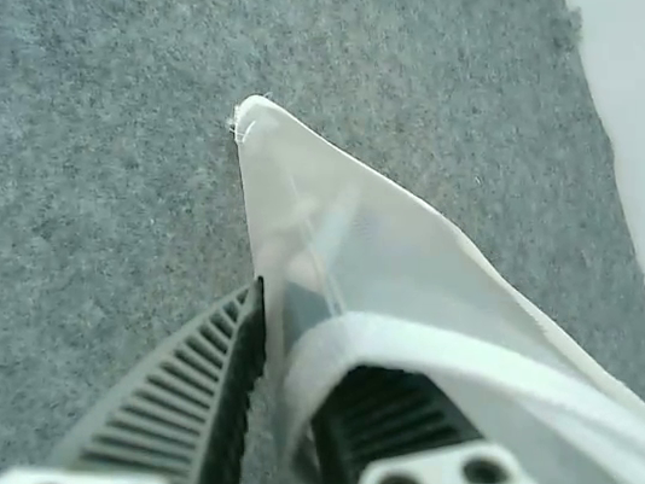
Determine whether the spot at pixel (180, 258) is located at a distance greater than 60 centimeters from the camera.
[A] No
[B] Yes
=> A
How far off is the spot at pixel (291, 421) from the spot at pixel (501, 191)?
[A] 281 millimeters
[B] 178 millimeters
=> A
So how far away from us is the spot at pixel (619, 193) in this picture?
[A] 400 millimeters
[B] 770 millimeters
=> A
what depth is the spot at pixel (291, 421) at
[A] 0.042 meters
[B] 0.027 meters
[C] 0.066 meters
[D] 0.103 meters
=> D
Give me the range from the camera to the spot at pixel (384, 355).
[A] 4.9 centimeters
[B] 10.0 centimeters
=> B
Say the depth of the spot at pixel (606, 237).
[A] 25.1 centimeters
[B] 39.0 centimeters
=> B
